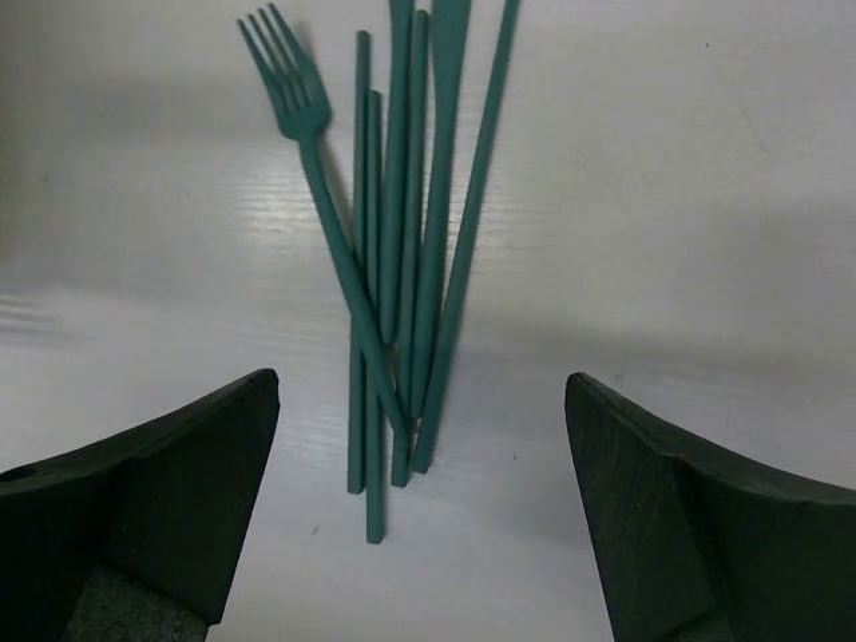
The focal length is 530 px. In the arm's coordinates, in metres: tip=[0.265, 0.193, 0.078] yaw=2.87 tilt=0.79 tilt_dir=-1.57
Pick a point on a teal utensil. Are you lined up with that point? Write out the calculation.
Teal utensil: pixel (450, 321)
Going straight down, the gripper lands at: (468, 347)
Gap right in the picture ~ -0.007 m
Gap up in the picture ~ 0.010 m
Picture right, in the arm's axes = (cos(yaw), sin(yaw)) = (cos(2.87), sin(2.87)) = (-0.963, 0.268)
Picture up, in the arm's axes = (-sin(yaw), cos(yaw)) = (-0.268, -0.963)
Move = gap right * picture right + gap up * picture up = -0.007 * (-0.963, 0.268) + 0.010 * (-0.268, -0.963) = (0.004, -0.012) m
Target = tip + move = (0.265, 0.193) + (0.004, -0.012) = (0.269, 0.181) m
Length of the move = sqrt(0.004**2 + (-0.012)**2) = 0.013 m
Lined up (within 0.02 m)? 0.013 < 0.02, so yes
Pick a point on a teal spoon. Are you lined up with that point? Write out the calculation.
Teal spoon: pixel (396, 167)
Going straight down, the gripper lands at: (468, 347)
Gap right in the picture ~ -0.028 m
Gap up in the picture ~ 0.070 m
Picture right, in the arm's axes = (cos(yaw), sin(yaw)) = (cos(2.87), sin(2.87)) = (-0.963, 0.268)
Picture up, in the arm's axes = (-sin(yaw), cos(yaw)) = (-0.268, -0.963)
Move = gap right * picture right + gap up * picture up = -0.028 * (-0.963, 0.268) + 0.070 * (-0.268, -0.963) = (0.008, -0.075) m
Target = tip + move = (0.265, 0.193) + (0.008, -0.075) = (0.273, 0.118) m
Length of the move = sqrt(0.008**2 + (-0.075)**2) = 0.075 m
Lined up (within 0.02 m)? 0.075 >= 0.02, so no
